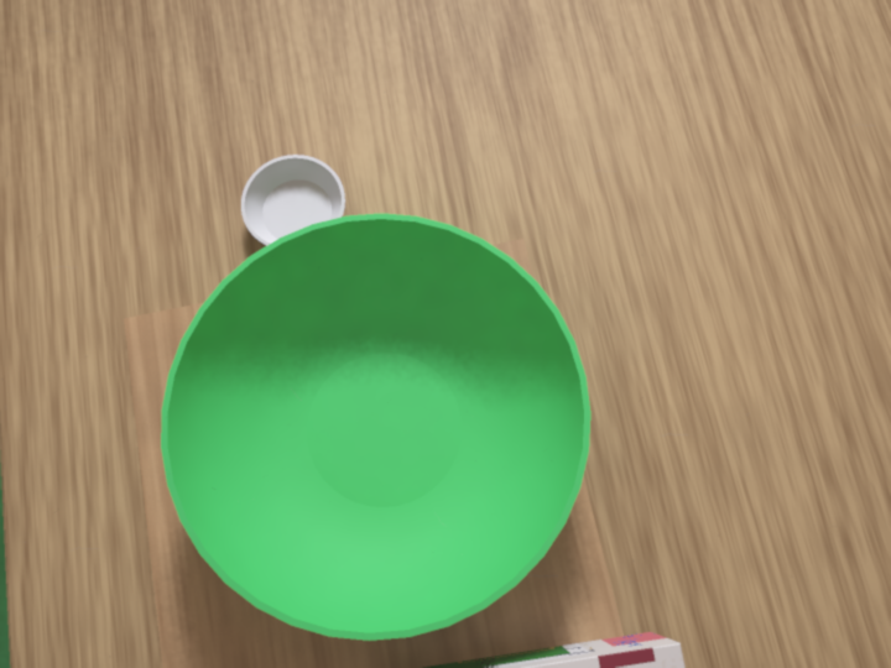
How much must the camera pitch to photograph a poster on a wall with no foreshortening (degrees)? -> 75
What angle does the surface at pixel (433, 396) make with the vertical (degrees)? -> 90
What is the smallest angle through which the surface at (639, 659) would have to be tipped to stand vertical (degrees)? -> 90
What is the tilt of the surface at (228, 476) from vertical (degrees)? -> 43
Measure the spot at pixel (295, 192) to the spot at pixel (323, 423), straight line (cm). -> 13.4
